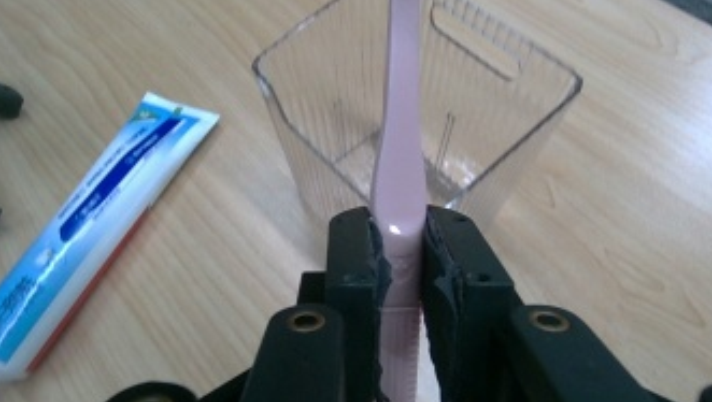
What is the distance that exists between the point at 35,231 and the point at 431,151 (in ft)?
0.832

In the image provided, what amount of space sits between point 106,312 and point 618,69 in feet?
1.231

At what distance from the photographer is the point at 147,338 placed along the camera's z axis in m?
0.252

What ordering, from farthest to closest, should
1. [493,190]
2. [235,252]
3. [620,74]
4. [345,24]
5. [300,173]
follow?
1. [620,74]
2. [235,252]
3. [300,173]
4. [345,24]
5. [493,190]

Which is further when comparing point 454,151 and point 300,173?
point 454,151

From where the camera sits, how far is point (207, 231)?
285 millimetres

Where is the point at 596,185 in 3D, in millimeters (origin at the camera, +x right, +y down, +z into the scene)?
(151, -9, 292)

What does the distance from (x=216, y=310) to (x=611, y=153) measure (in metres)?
0.265

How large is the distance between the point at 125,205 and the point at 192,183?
0.045m

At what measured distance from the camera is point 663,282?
0.260 m

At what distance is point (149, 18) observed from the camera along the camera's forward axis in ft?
1.260

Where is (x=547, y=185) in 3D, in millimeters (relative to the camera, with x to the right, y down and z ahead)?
(120, -9, 293)

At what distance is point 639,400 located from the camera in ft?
0.178

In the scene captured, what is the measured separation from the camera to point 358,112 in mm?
287

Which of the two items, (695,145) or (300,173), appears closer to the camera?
(300,173)

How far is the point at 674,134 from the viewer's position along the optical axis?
1.016ft

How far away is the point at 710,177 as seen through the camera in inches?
11.54
